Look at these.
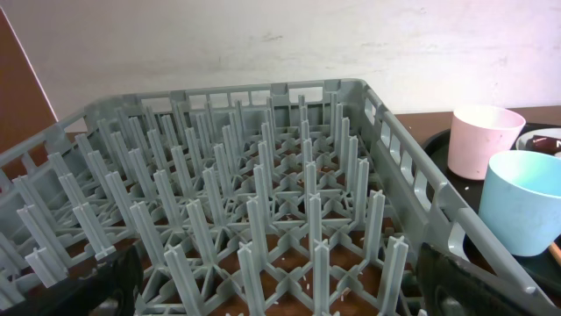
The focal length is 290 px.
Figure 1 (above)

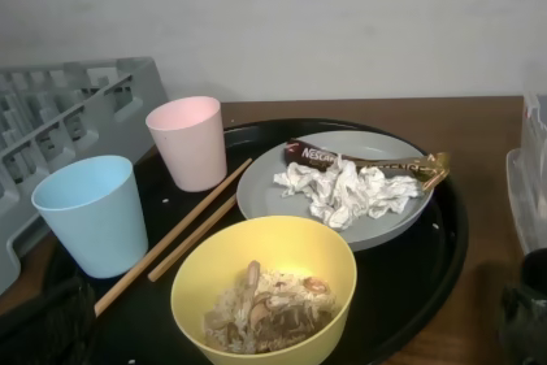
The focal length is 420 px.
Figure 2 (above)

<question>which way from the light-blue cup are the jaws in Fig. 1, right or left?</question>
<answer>left</answer>
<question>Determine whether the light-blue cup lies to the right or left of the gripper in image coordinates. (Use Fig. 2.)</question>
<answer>left</answer>
